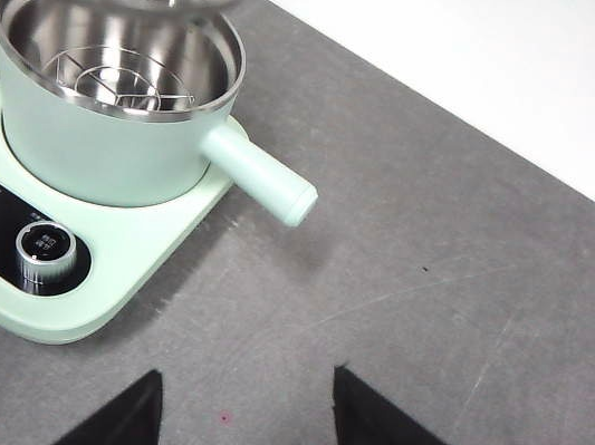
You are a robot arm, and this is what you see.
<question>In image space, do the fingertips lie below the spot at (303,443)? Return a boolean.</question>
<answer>False.</answer>
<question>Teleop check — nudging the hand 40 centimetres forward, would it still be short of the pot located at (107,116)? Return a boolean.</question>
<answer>false</answer>
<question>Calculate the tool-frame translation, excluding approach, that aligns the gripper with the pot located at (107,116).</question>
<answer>It's 7.9 centimetres left and 4.7 centimetres up in the gripper's frame.</answer>
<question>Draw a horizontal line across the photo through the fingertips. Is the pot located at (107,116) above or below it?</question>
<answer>The pot located at (107,116) appears above the fingertips in the photo.</answer>
